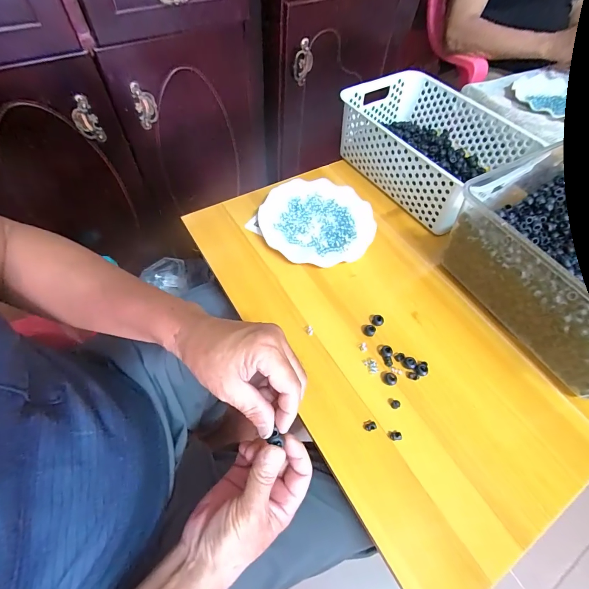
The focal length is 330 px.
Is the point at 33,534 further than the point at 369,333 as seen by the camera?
No

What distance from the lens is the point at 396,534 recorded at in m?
0.321

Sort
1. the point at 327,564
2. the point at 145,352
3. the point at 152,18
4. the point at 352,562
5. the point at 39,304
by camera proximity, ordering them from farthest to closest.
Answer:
the point at 352,562 → the point at 152,18 → the point at 145,352 → the point at 327,564 → the point at 39,304

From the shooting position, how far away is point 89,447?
26.7cm

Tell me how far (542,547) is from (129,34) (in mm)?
1341

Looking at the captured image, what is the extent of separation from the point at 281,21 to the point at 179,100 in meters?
0.269

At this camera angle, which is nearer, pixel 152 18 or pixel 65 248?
pixel 65 248

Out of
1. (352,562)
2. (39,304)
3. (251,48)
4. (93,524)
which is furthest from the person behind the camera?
(352,562)

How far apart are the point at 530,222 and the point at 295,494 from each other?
51.8 cm

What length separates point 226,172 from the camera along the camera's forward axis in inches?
37.31

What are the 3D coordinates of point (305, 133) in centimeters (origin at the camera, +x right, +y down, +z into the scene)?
(3.0, -43.1, 87.3)

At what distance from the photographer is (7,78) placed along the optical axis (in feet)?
1.688

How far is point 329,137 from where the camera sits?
883mm

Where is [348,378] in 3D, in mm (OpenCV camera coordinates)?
(68, 105, 411)

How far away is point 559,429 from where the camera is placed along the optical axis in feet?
1.267

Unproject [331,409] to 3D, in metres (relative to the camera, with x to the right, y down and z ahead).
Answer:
(0.044, 0.138, 0.391)

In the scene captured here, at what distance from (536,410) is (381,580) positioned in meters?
0.625

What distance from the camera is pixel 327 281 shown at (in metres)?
0.484

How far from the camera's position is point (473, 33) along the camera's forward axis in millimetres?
903

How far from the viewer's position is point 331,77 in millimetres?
777

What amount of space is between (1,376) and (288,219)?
41.5cm

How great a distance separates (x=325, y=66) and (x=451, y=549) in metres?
0.894
